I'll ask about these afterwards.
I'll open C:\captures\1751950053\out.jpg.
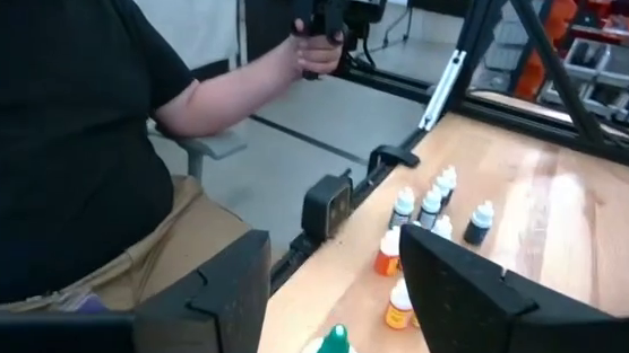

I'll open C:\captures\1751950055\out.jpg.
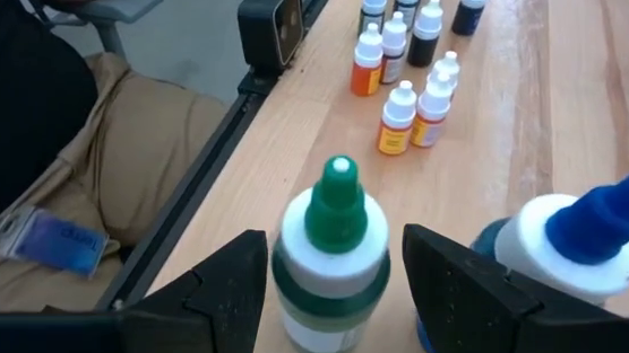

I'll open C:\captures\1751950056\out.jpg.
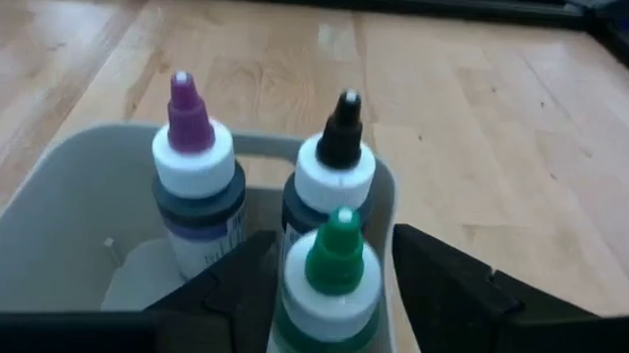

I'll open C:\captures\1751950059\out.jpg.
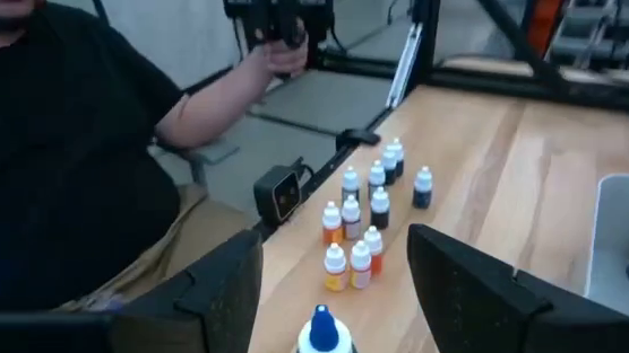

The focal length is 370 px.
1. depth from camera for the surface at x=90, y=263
55.4 centimetres
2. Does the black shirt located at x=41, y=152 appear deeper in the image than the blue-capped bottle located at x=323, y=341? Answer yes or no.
yes
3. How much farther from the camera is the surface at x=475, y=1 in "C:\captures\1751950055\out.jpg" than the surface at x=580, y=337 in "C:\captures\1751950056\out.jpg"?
23.3 centimetres
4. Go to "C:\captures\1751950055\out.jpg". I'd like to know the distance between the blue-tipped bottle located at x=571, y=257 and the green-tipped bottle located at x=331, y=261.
5.5 centimetres
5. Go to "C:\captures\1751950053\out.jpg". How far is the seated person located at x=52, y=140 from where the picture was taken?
44.9 centimetres
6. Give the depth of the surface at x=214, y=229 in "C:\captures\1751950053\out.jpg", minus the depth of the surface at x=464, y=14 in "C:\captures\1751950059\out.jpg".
-317.2 centimetres
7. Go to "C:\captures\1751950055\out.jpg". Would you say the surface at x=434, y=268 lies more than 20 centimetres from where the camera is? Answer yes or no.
no
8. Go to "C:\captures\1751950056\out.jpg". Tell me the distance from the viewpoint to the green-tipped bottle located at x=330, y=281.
9.0 centimetres
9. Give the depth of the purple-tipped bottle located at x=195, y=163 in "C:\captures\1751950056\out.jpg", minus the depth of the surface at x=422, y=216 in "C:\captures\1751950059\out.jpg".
-28.1 centimetres
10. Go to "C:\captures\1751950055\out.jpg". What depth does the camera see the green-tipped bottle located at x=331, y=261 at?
8.7 centimetres
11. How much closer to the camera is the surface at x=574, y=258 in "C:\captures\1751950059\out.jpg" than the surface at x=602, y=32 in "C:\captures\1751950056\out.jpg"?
10.8 centimetres
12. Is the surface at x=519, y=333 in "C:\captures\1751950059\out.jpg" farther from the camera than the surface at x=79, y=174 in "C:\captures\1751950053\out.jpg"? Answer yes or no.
no
